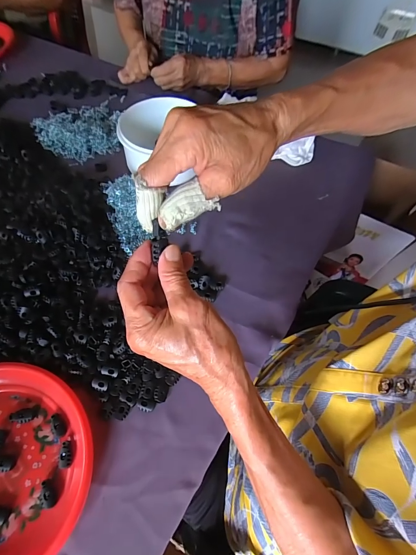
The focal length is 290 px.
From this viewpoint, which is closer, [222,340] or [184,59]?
[222,340]

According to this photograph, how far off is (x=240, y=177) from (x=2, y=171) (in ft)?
1.720

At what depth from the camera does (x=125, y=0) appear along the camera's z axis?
2.611ft

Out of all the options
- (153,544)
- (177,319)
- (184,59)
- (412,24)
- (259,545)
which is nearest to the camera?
(177,319)

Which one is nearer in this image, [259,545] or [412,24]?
[259,545]

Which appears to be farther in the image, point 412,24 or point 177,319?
point 412,24

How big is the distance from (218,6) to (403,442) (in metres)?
0.842

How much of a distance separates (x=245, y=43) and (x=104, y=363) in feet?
2.557

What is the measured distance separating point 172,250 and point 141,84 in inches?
27.46

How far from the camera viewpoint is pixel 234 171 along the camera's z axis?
0.211 metres

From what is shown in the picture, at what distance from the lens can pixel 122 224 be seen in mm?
478

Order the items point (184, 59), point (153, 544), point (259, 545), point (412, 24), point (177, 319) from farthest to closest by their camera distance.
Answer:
1. point (412, 24)
2. point (184, 59)
3. point (259, 545)
4. point (153, 544)
5. point (177, 319)

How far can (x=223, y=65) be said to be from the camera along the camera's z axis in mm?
762

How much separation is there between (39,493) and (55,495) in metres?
0.020

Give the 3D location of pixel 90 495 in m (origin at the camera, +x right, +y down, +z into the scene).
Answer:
(-0.131, 0.244, 0.276)

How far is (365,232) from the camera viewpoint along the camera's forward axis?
3.089ft

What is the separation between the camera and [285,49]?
0.742 meters

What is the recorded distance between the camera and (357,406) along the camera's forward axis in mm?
282

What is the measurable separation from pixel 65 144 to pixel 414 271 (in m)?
0.613

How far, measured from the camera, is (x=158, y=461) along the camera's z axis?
310 mm

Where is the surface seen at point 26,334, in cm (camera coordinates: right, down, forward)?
(-24.5, 8.0, 34.8)

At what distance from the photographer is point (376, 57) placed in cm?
28.2

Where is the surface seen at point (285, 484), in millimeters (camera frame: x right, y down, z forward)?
(55, 156, 208)
